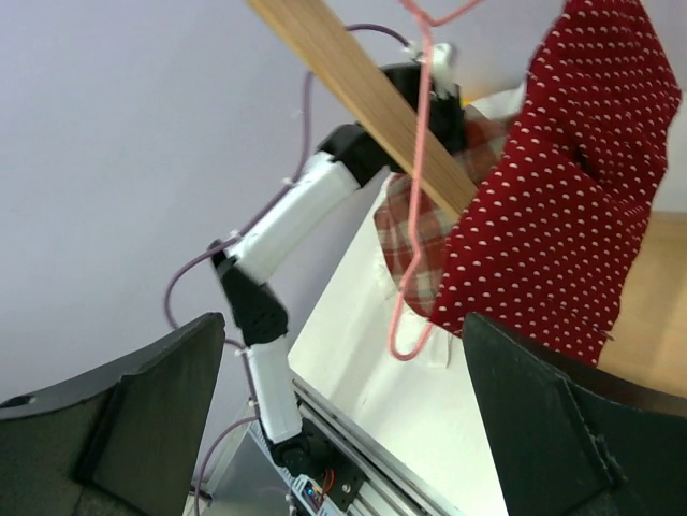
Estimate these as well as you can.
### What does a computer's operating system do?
It manages the computer's hardware and lets other programs run on it.

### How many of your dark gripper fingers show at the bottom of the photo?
Two

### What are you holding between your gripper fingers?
Nothing

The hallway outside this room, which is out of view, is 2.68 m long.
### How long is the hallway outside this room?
2.68 m

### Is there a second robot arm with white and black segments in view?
Yes

### How far does point (366, 30) lie from the point of view of this shot? Roughly is fine. Write numbers in words.
Eight hundred seventy-six millimetres

